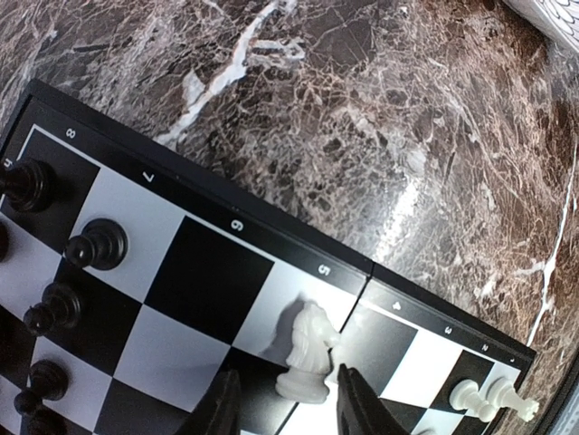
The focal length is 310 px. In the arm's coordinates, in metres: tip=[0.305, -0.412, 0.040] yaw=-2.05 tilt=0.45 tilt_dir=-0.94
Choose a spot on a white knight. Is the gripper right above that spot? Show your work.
White knight: pixel (308, 348)
Where the gripper would land: (289, 383)
Gap right in the image: about 0.006 m
Gap up in the image: about 0.014 m
Image right, in the arm's axes = (cos(yaw), sin(yaw)) = (cos(-2.05), sin(-2.05)) = (-0.461, -0.887)
Image up, in the arm's axes = (-sin(yaw), cos(yaw)) = (0.887, -0.461)
Move = gap right * image right + gap up * image up = 0.006 * (-0.461, -0.887) + 0.014 * (0.887, -0.461) = (0.010, -0.012) m
Target = tip + move = (0.305, -0.412) + (0.010, -0.012) = (0.315, -0.424) m
Distance to move = sqrt(0.010^2 + (-0.012)^2) = 0.016 m
Lined up (within 0.02 m)? 0.016 < 0.02, so yes
